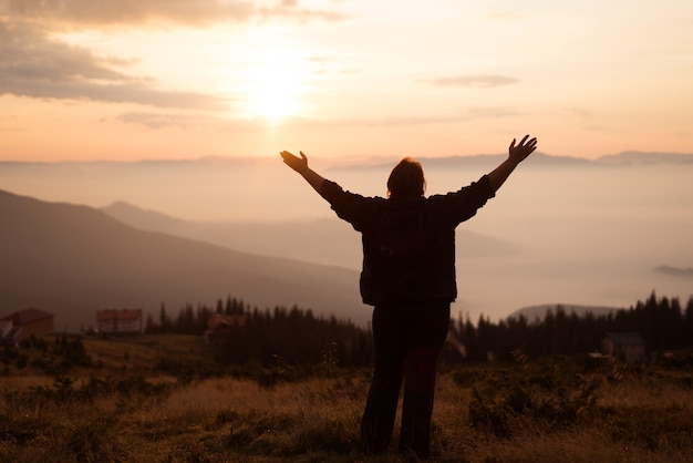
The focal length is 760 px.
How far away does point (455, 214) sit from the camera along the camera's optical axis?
743cm

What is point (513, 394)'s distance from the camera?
9.42 metres

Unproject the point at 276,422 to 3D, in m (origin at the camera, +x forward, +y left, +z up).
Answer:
(9.62, 0.90, -2.43)

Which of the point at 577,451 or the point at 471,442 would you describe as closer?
the point at 577,451

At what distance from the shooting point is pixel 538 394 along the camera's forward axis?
10.4 meters

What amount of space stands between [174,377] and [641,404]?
21801 millimetres

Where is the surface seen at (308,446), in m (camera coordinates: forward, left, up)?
(8.28, 0.42, -2.36)

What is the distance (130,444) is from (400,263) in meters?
4.05

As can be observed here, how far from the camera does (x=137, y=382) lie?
16094 millimetres

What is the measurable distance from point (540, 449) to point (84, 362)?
205 ft

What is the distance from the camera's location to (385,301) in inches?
295

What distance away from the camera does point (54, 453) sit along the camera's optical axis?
8.02 metres

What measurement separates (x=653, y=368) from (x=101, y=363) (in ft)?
188

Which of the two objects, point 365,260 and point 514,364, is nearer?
point 365,260

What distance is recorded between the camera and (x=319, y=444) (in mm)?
8320

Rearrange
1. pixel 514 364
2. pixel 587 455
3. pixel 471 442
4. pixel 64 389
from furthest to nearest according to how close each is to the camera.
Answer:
pixel 514 364, pixel 64 389, pixel 471 442, pixel 587 455

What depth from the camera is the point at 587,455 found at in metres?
6.97

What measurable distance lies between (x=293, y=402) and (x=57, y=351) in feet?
215

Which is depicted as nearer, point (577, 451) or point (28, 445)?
point (577, 451)

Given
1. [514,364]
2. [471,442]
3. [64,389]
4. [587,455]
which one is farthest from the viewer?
[514,364]

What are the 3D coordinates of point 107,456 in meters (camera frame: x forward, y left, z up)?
(7.91, 2.50, -2.36)

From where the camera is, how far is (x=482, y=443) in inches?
317

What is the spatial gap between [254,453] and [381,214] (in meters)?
3.09
